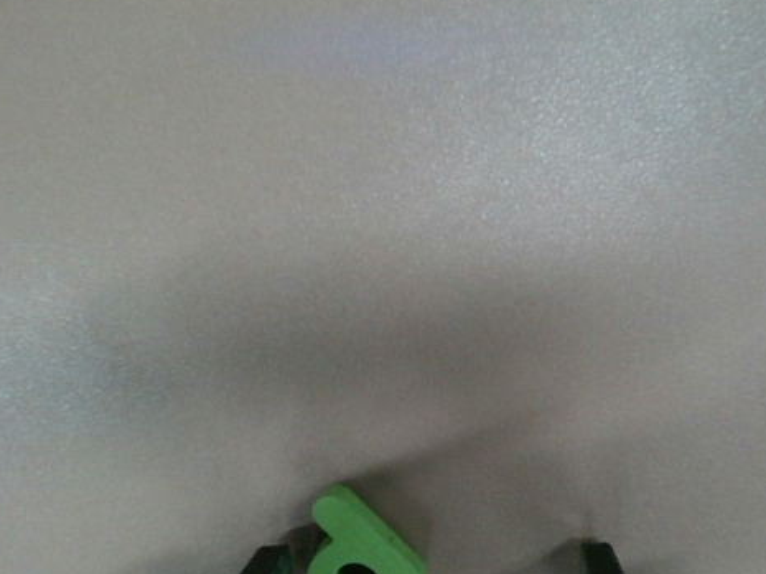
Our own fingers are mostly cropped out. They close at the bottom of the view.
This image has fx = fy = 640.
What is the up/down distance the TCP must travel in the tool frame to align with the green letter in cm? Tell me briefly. Offset is 1.0 centimetres up.
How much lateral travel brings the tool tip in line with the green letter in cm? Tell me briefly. About 1.5 centimetres to the left, I think.
